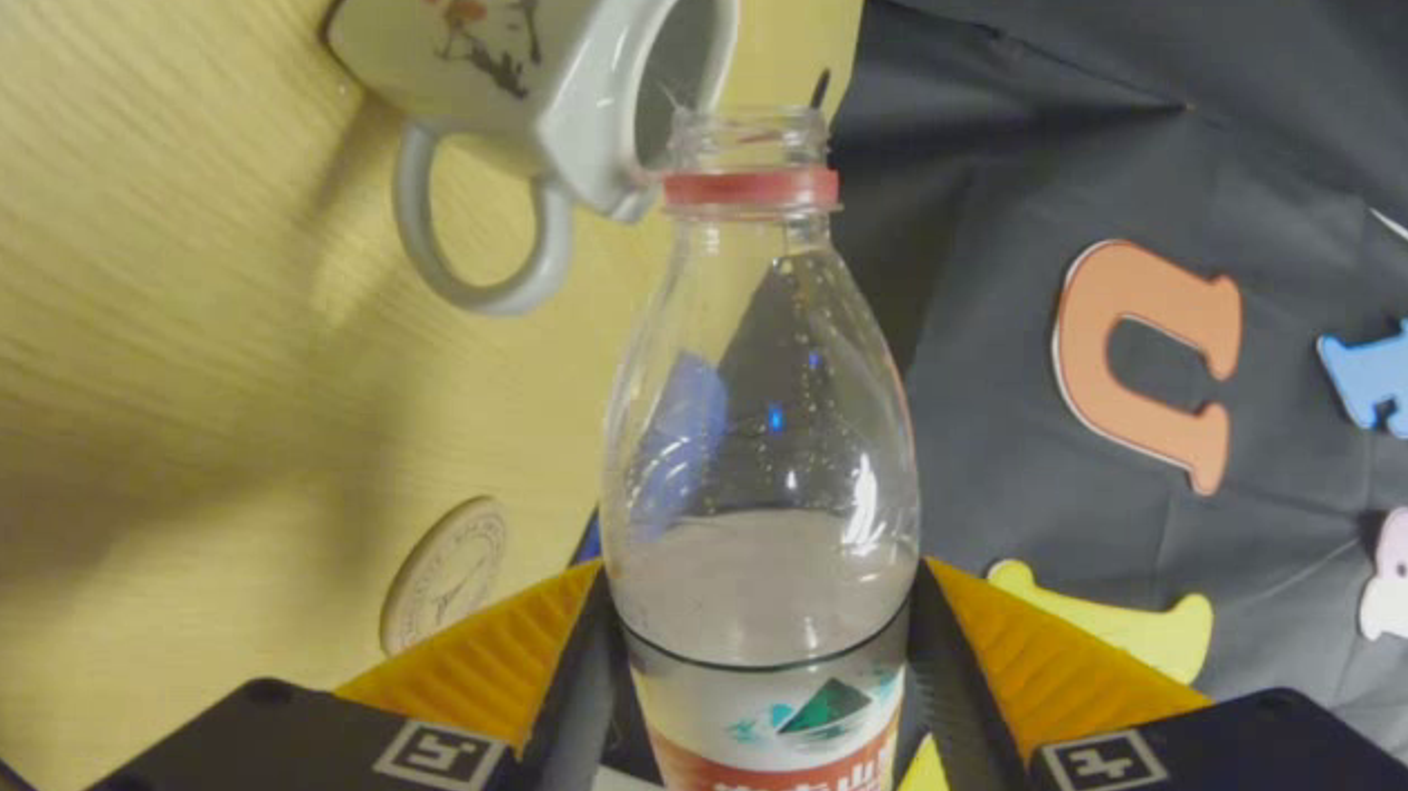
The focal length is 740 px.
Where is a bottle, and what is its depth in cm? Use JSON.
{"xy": [758, 421], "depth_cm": 11.2}
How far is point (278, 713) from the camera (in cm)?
6.6
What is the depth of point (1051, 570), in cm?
63.5
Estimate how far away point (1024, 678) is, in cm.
9.5
